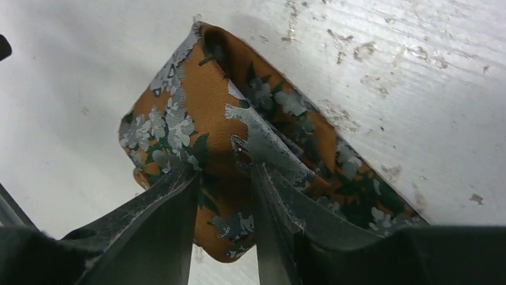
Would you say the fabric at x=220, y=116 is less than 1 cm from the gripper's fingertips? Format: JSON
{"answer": false}

